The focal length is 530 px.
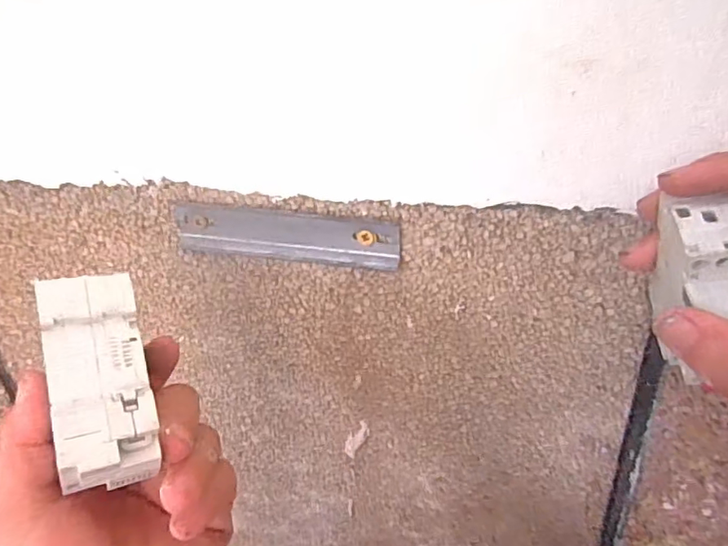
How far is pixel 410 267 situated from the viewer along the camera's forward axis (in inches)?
12.54

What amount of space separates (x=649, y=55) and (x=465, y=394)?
0.740ft

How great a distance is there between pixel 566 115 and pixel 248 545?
462 mm

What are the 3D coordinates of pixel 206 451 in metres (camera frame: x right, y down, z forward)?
(-0.072, 0.082, 0.243)

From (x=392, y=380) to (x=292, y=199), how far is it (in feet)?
0.474

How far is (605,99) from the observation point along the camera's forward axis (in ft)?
0.794

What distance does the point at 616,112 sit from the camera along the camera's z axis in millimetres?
243

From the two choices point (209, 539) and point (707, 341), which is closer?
point (707, 341)

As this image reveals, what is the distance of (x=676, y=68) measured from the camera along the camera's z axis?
0.231 metres

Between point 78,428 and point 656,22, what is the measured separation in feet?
0.948

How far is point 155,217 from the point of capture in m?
0.347

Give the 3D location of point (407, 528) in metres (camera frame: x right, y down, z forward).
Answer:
(0.036, 0.211, 0.435)

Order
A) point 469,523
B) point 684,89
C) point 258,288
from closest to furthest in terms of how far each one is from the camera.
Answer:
point 684,89, point 258,288, point 469,523

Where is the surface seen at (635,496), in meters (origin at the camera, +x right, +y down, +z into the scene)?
(0.188, 0.155, 0.359)

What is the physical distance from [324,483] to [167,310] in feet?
0.621

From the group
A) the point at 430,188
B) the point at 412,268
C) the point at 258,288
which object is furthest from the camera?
the point at 258,288

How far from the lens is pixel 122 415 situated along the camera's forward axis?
0.688ft

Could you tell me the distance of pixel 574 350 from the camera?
31.8cm

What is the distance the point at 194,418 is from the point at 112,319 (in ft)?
0.207

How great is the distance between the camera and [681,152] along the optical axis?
246mm

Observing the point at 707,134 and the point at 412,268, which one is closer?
the point at 707,134

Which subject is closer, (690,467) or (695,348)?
(695,348)

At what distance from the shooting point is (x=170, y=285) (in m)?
0.372
